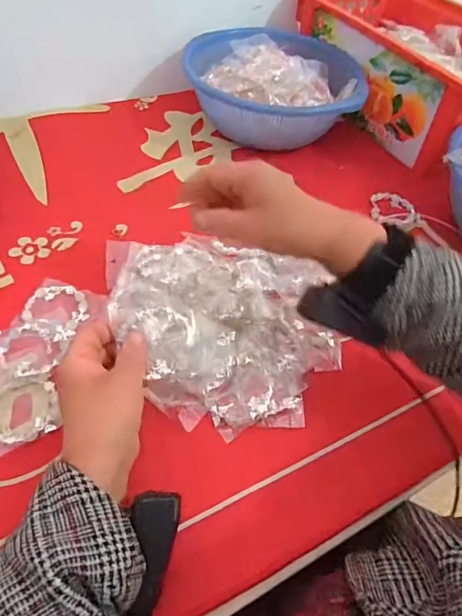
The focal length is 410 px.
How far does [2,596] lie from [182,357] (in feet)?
0.685

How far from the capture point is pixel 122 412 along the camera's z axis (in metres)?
0.288

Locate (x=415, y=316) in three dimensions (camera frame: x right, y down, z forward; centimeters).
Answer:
(13.1, 0.6, 29.2)

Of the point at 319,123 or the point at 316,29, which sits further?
the point at 316,29

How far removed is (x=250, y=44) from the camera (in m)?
0.594

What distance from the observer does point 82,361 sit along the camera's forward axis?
0.978 ft

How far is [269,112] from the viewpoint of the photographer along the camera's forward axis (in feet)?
1.757

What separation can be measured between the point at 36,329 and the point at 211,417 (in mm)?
186

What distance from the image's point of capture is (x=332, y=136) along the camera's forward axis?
647mm

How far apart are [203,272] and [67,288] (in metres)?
0.146

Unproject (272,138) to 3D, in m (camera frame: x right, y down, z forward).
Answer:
(0.057, -0.233, 0.567)

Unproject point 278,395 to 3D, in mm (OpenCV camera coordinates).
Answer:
(43, 79, 370)

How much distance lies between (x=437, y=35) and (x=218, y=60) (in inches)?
14.41

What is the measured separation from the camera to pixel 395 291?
28.9 cm

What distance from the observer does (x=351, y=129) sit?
0.661 m

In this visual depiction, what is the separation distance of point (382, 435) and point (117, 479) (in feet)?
0.729

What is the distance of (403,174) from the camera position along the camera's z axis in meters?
0.635

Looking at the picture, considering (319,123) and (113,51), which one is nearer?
(319,123)

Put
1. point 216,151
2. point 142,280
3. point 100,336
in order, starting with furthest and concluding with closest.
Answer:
1. point 216,151
2. point 142,280
3. point 100,336

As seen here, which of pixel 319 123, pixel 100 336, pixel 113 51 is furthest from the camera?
pixel 113 51

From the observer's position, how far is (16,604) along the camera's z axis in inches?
8.71

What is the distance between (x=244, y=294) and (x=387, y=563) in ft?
0.811

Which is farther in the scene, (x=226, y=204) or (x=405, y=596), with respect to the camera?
(x=226, y=204)
